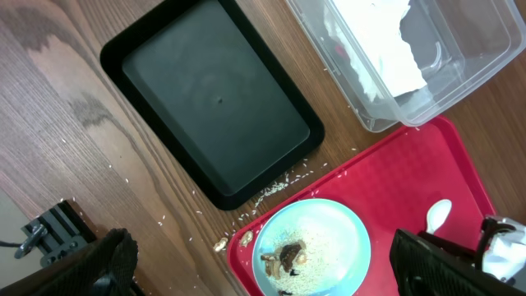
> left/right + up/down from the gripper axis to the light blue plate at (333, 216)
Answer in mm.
Right 110 mm, down 210 mm.
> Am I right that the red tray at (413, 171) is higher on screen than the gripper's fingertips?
Yes.
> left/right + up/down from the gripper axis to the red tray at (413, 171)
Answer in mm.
Right 244 mm, down 151 mm.
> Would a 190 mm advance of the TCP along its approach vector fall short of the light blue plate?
Yes.
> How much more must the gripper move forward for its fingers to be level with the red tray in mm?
301 mm.
